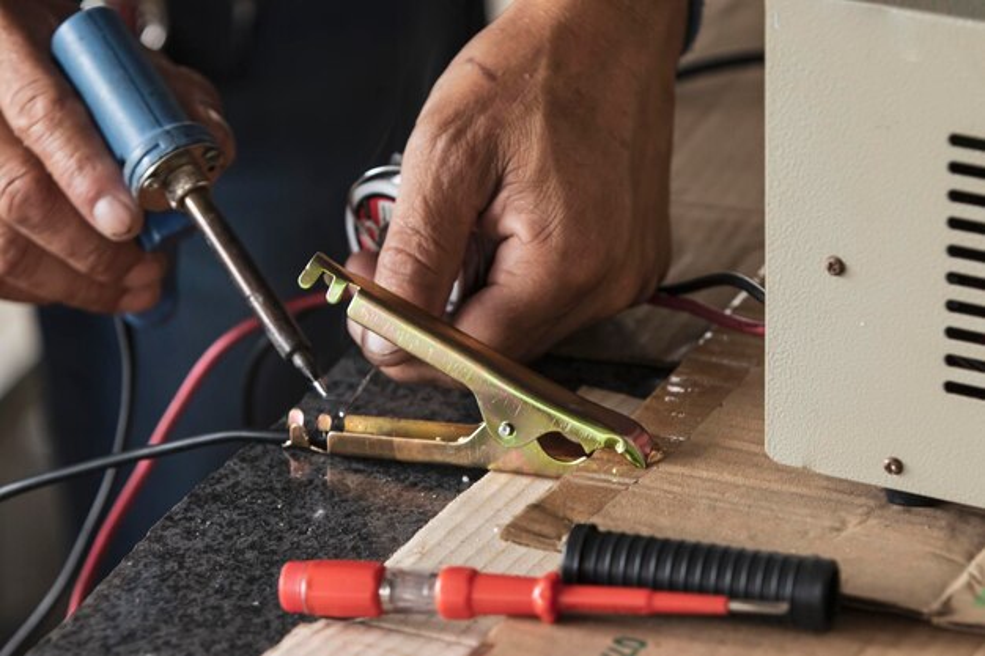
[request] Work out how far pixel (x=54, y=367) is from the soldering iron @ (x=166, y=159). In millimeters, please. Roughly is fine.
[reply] 450mm
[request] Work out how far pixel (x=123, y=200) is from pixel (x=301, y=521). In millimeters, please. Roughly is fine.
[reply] 194mm
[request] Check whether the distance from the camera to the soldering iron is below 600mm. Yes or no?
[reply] no
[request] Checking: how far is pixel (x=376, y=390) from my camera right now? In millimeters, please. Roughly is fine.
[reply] 1023mm
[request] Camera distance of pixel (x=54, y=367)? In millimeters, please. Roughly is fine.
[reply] 1420mm
